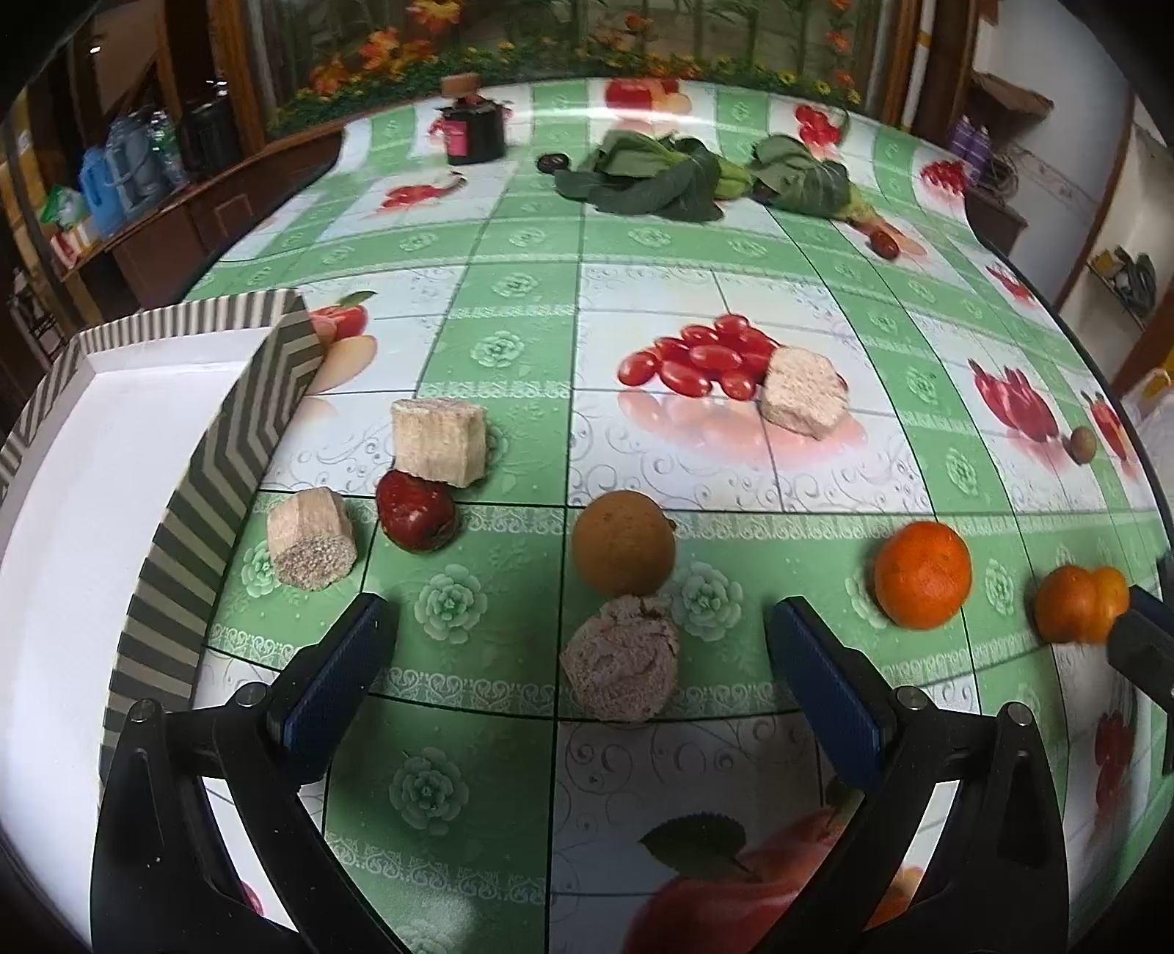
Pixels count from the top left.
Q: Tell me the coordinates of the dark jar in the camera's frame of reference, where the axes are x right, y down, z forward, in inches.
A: -3.7, -12.1, 11.9
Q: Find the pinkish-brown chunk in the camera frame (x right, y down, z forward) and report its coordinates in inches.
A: 0.3, 1.6, 3.7
